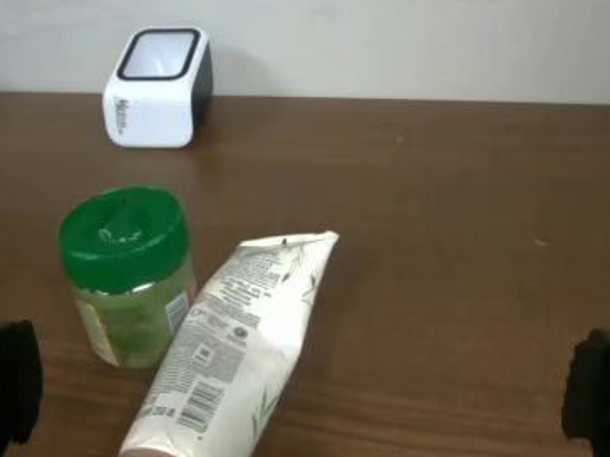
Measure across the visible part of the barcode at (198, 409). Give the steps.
True size: about 1.9 cm
Endpoints: (191, 427), (209, 387)
Apparent size = sqrt((209 - 191)^2 + (427 - 387)^2) = 44 px
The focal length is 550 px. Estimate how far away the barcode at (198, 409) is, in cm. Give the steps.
Distance from the camera = focal length * true size / apparent size = 550 * 1.9 / 44 = 23.8 cm
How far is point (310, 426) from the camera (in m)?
0.272
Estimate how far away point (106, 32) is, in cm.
64.8
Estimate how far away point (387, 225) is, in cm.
41.7
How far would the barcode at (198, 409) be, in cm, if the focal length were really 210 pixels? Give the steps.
Distance from the camera = focal length * true size / apparent size = 210 * 1.9 / 44 = 9.1 cm
